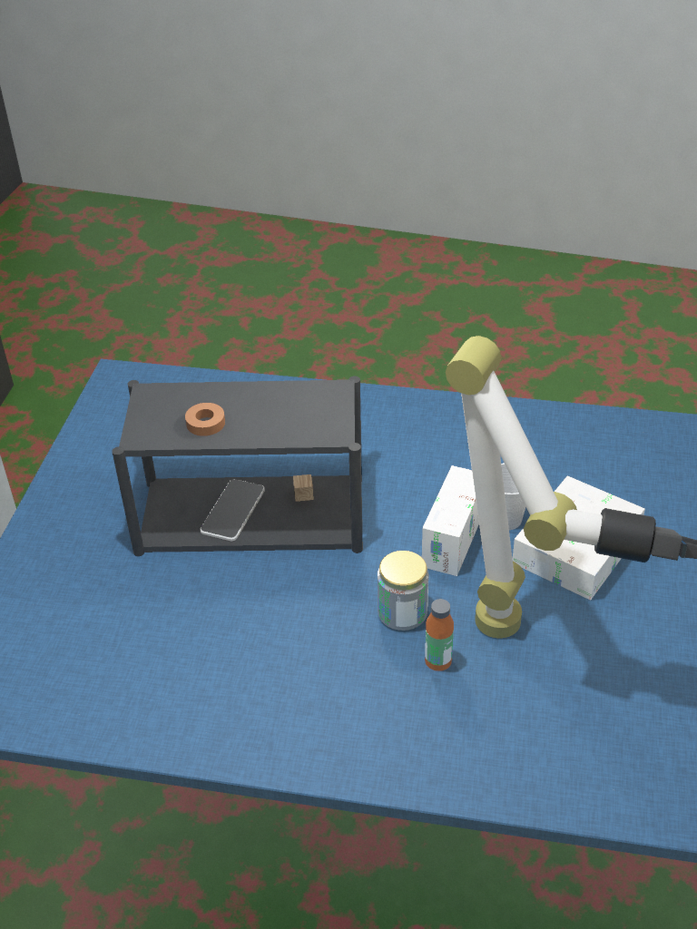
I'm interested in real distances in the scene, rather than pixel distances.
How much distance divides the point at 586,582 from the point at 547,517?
39.2cm

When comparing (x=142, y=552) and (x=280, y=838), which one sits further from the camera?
(x=280, y=838)

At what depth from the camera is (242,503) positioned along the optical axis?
218.7 cm

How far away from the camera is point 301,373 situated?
392.5cm

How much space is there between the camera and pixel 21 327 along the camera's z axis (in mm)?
4165

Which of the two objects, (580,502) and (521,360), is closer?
(580,502)

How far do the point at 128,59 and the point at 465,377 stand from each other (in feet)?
10.83

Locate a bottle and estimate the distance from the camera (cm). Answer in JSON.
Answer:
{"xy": [439, 636], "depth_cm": 185.4}

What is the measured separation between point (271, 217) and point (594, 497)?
2.90 m

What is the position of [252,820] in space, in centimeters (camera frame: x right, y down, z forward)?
(-22.1, 82.2, 267.1)

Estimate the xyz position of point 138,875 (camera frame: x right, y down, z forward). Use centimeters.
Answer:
(-46.7, 91.5, 257.6)

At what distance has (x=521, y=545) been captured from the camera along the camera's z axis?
80.56 inches

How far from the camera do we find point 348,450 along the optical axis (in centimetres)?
196.3

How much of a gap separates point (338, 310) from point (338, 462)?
1.97m

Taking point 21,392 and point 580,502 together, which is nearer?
point 580,502

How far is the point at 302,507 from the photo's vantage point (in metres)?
2.19

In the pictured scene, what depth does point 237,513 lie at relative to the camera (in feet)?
7.11

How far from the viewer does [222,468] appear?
2297 millimetres

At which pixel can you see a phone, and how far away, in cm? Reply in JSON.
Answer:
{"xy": [232, 510], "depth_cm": 217.5}
